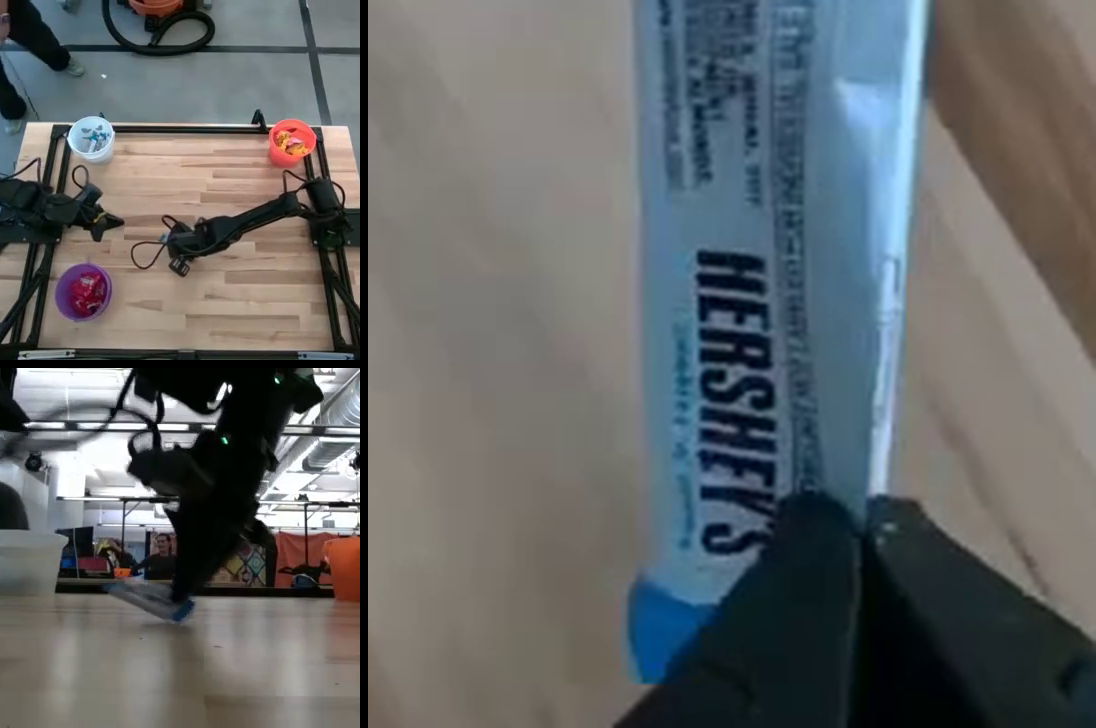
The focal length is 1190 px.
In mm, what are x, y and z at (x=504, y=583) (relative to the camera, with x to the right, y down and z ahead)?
(-26, 25, 135)

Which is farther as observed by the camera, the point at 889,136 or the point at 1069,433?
the point at 1069,433

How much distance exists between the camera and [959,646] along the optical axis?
0.075 m

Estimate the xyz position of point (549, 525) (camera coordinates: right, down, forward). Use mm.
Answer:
(-21, 18, 135)

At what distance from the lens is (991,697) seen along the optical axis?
6.9 cm

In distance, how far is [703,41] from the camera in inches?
4.09

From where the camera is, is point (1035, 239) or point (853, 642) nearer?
point (853, 642)

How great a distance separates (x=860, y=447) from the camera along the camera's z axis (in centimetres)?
10.6

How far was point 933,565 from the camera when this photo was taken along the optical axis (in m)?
0.090

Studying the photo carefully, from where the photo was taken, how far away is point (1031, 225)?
0.128m

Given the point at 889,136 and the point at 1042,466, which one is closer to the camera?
the point at 889,136

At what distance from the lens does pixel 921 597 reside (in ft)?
0.274

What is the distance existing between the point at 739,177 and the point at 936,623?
1.77 inches

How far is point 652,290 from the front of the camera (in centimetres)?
11.3

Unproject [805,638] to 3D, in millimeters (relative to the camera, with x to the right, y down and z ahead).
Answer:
(5, 18, 76)

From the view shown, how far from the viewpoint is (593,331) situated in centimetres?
13.5

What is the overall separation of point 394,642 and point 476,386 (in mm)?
31

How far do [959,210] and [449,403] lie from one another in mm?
61

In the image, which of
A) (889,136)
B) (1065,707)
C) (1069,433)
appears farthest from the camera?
(1069,433)

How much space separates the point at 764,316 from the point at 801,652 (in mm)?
40

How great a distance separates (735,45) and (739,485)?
40mm

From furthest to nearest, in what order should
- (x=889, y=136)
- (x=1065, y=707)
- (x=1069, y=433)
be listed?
(x=1069, y=433)
(x=889, y=136)
(x=1065, y=707)

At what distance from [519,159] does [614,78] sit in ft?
0.047
